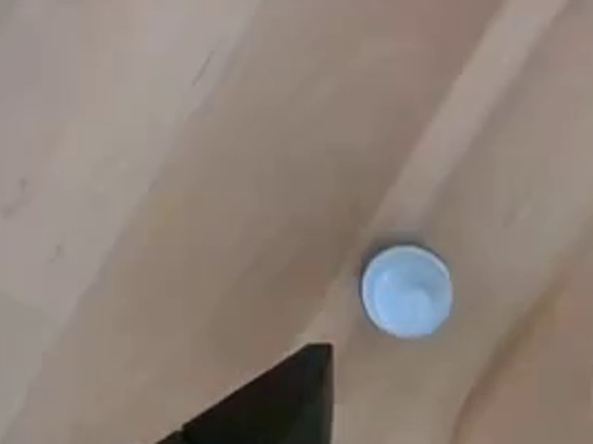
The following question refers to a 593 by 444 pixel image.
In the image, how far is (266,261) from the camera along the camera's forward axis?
0.556 feet

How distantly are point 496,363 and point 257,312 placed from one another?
0.06 meters

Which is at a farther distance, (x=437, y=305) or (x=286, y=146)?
(x=286, y=146)

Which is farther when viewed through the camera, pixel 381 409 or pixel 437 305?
pixel 381 409

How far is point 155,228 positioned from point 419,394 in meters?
0.07

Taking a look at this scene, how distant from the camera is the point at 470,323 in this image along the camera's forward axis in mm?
168

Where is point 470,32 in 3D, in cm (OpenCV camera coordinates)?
(4.1, -4.5, 16.5)

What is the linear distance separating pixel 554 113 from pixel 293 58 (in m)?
0.06

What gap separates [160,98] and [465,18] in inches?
2.85

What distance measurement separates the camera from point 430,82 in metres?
0.17

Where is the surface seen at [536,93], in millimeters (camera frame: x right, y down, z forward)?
(57, -31, 165)

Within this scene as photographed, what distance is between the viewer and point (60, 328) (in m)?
0.17

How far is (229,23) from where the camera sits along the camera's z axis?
167 mm

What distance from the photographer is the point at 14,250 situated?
171 millimetres

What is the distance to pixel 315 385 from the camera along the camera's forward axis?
0.09 metres

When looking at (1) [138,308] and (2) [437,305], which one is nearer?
(2) [437,305]

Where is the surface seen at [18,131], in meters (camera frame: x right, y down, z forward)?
(-0.061, -0.020, 0.170)

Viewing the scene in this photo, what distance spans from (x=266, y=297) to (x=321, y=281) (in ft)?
0.04

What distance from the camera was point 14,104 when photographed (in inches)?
6.68

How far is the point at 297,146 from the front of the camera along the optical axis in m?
0.17

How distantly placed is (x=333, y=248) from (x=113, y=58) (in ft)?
0.21
